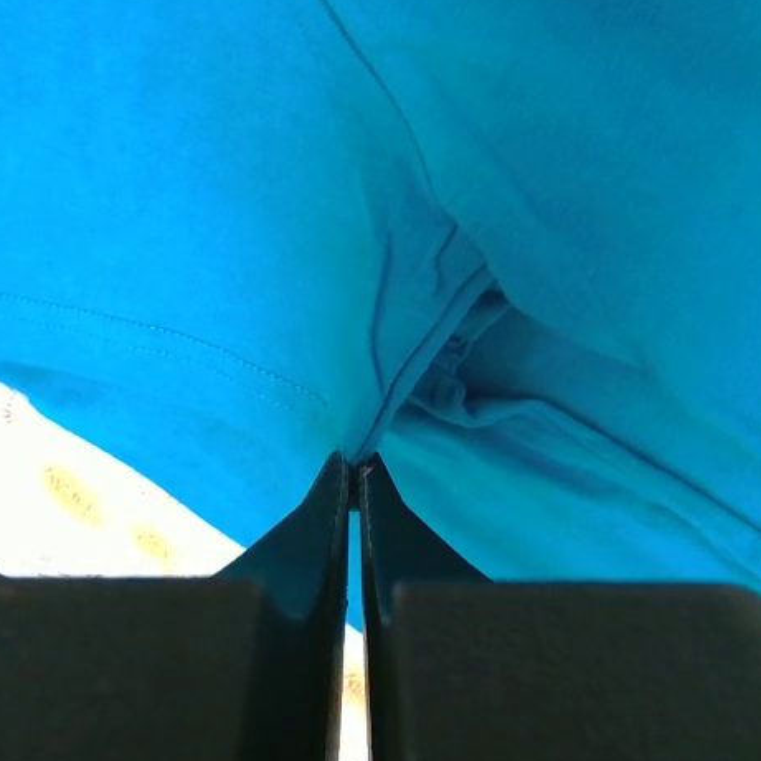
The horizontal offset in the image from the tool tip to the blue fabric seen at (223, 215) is 0.03 metres left.
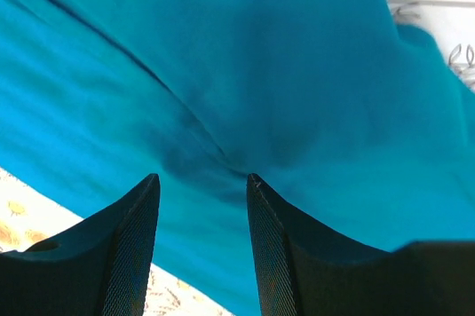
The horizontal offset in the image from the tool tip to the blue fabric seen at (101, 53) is 0.04 metres left.
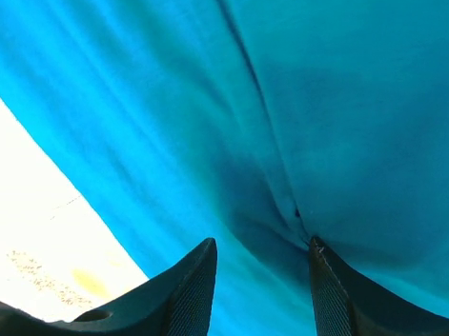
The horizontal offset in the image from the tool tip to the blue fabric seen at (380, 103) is 0.03 metres right.
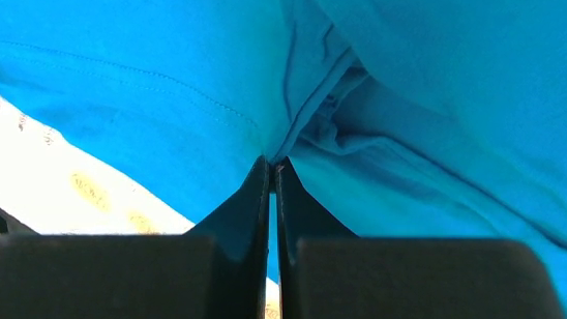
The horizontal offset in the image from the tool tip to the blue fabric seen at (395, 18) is 0.03 metres right.
